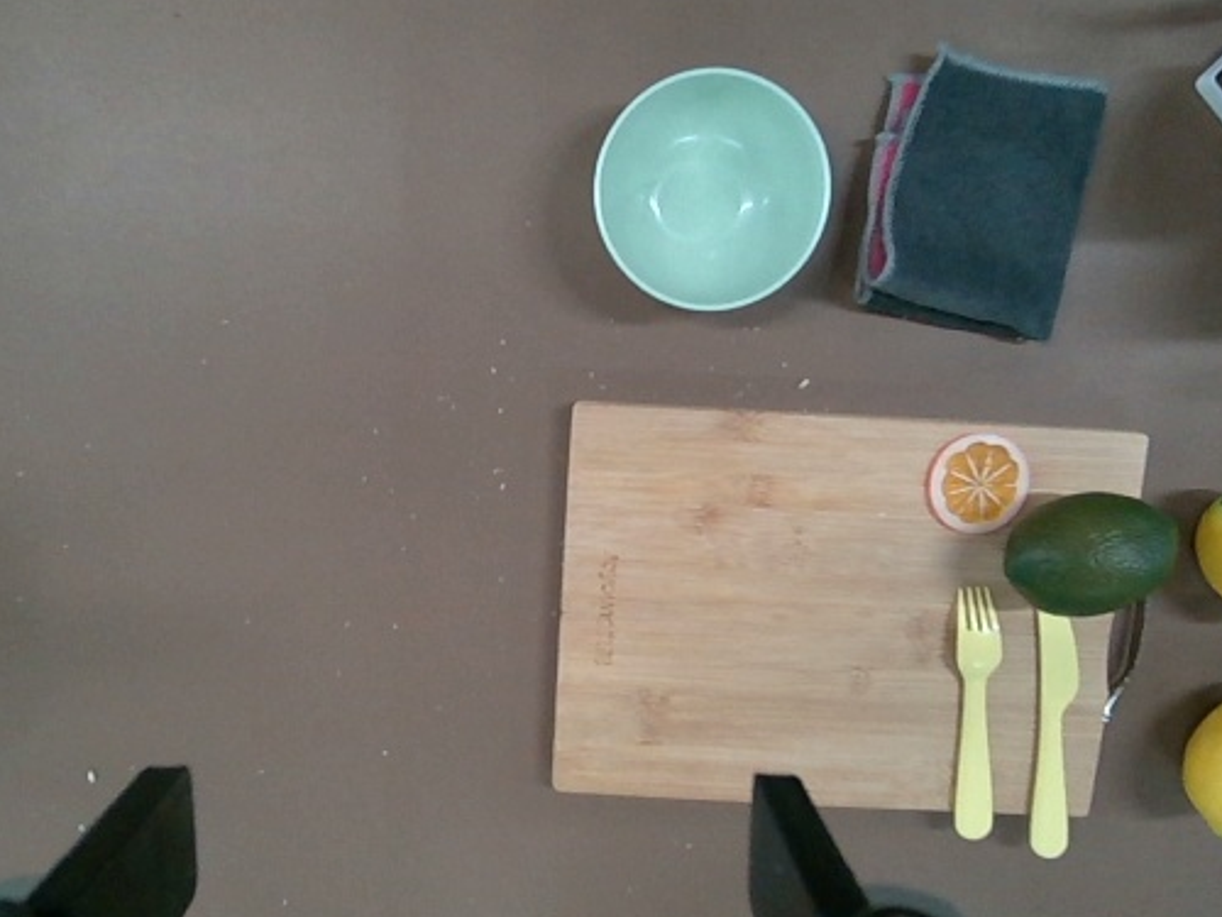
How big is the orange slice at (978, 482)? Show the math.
Physical size: about 5.8 cm
Edges: (927, 482), (1030, 482)
Size in the image = 1030 - 927 = 103 px
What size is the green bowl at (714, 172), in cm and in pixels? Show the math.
Physical size: about 11.9 cm
Edges: (712, 69), (712, 309)
Size in the image = 309 - 69 = 240 px
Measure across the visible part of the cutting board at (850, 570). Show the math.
Physical size: about 23.7 cm
Edges: (839, 806), (858, 420)
Size in the image = sqrt((858 - 839)^2 + (806 - 420)^2) = 386 px
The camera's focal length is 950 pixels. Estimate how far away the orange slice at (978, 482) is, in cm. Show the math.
Distance = focal length * physical size / size in the image = 950 * 5.8 / 103 = 53.5 cm
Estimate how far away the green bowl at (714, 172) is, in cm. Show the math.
Distance = focal length * physical size / size in the image = 950 * 11.9 / 240 = 47.1 cm
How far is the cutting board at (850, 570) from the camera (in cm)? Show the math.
Distance = focal length * physical size / size in the image = 950 * 23.7 / 386 = 58.3 cm
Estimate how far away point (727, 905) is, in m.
0.598
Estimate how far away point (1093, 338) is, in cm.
53.5
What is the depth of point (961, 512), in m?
0.536
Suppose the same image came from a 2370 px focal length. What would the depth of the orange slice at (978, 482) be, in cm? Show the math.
Distance = focal length * physical size / size in the image = 2370 * 5.8 / 103 = 133.5 cm
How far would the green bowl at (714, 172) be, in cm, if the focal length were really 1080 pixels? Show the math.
Distance = focal length * physical size / size in the image = 1080 * 11.9 / 240 = 53.5 cm
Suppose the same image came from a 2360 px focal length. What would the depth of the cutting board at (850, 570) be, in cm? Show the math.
Distance = focal length * physical size / size in the image = 2360 * 23.7 / 386 = 144.9 cm
